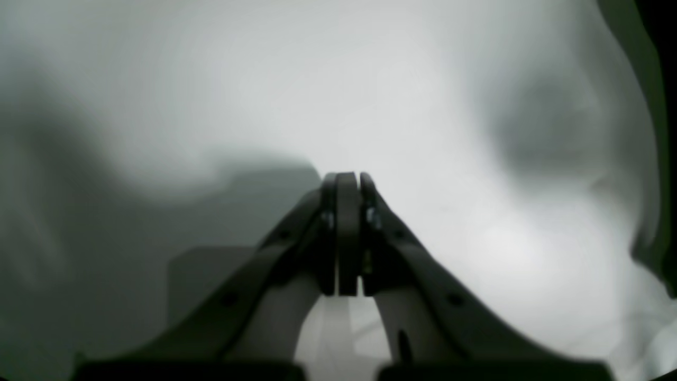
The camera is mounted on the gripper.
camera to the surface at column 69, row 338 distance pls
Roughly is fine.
Around 6 in.
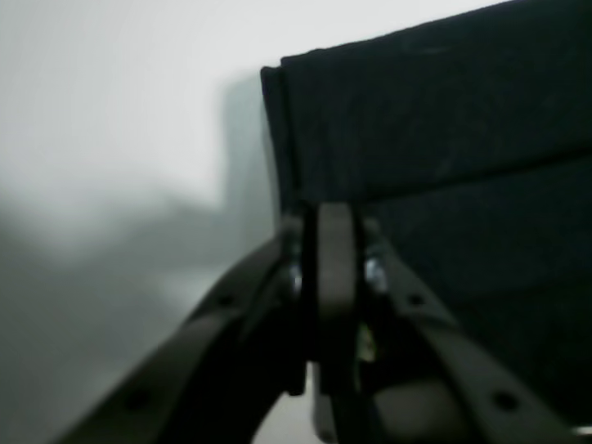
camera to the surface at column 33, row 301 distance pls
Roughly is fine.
Around 10 in.
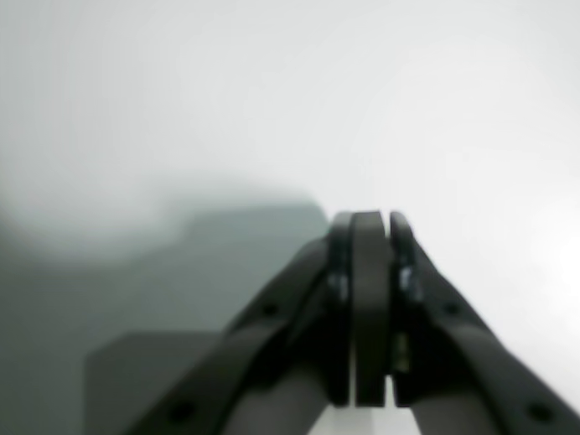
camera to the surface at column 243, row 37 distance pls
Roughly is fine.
Around 6 in.
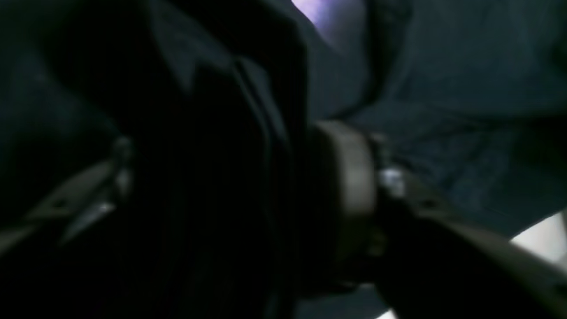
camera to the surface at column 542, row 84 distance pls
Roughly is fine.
Around 9 in.
